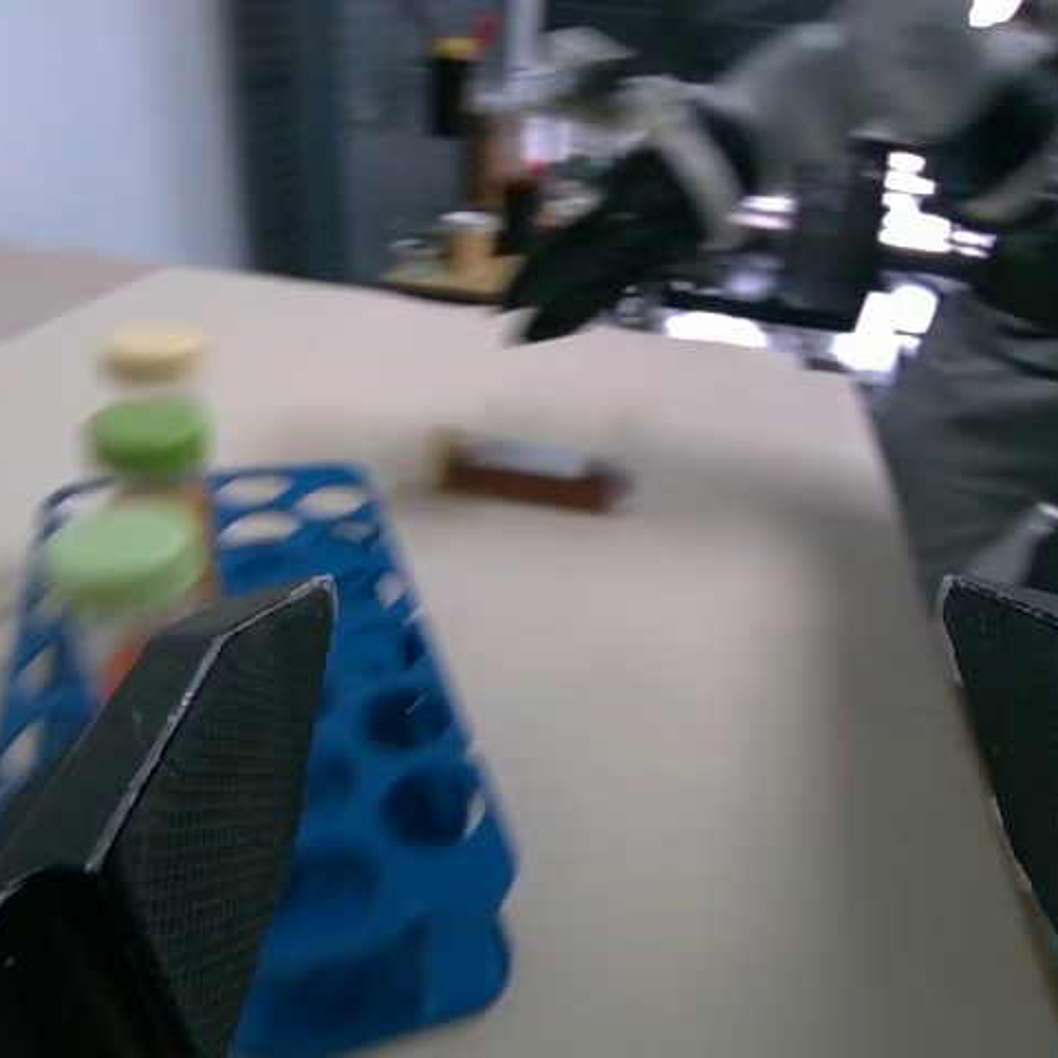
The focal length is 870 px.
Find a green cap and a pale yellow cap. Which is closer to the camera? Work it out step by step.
Green cap: pixel (131, 556), depth ≈ 19.4 cm
Pale yellow cap: pixel (142, 353), depth ≈ 29.5 cm
Compare the depths: 19.4 < 29.5
Answer: green cap
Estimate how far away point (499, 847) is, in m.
0.22
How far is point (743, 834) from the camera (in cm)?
28.4
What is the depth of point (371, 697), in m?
0.26
